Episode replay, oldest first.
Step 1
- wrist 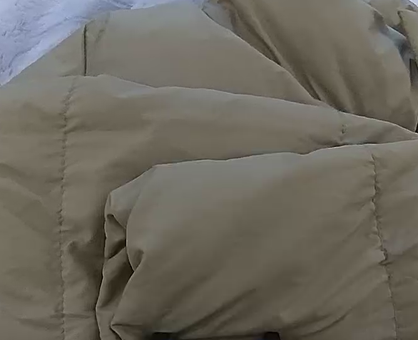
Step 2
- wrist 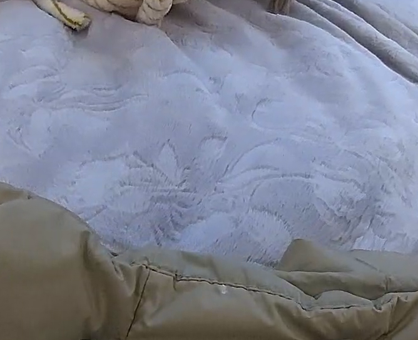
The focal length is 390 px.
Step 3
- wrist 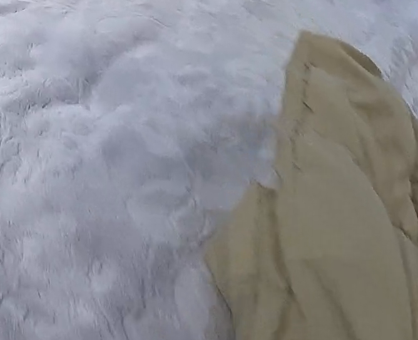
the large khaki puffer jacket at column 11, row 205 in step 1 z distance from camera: 0.115 m
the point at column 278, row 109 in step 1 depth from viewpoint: 0.128 m
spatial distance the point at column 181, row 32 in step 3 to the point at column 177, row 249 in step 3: 0.163 m
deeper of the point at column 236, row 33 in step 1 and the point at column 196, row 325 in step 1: The point at column 236, row 33 in step 1
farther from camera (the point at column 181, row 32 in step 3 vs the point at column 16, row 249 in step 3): The point at column 181, row 32 in step 3
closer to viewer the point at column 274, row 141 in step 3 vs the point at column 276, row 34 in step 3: The point at column 274, row 141 in step 3
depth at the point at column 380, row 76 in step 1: 0.158 m
